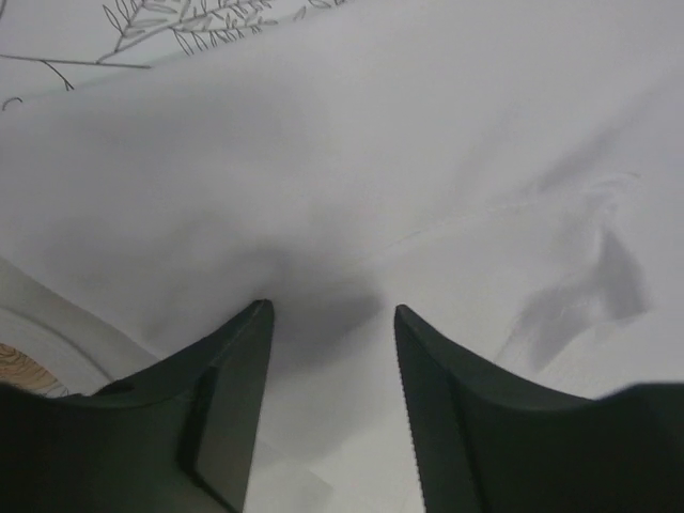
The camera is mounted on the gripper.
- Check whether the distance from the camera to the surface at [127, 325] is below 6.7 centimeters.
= no
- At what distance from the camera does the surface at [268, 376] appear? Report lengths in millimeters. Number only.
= 164
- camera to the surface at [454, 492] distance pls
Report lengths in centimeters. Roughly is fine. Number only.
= 7
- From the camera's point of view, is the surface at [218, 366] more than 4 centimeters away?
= yes
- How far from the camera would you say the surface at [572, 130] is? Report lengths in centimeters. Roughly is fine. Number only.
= 16
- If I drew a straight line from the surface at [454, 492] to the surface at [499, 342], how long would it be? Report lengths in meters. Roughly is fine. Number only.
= 0.12
